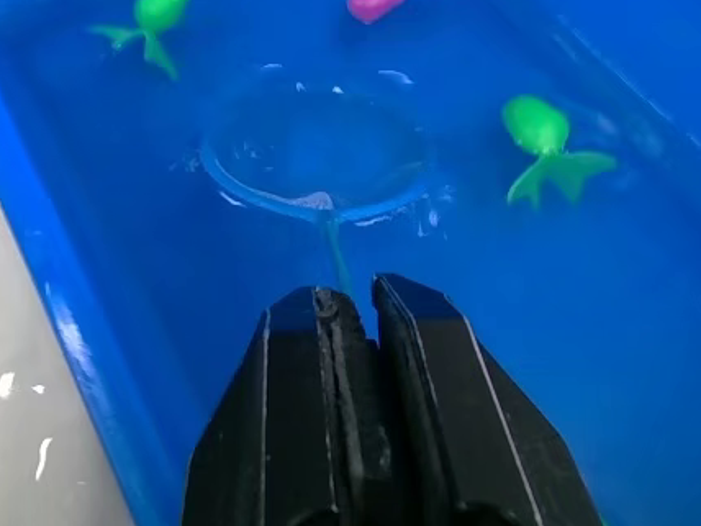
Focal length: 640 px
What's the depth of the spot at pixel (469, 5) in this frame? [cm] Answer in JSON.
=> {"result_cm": 22.8}
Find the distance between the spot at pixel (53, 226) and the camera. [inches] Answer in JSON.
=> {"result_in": 5.1}
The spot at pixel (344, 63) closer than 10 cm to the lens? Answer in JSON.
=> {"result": false}
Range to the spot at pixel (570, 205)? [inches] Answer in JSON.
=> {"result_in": 7.7}
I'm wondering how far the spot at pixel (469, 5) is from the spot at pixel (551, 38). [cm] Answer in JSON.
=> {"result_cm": 3.1}
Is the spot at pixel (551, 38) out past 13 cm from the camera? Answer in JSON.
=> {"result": true}
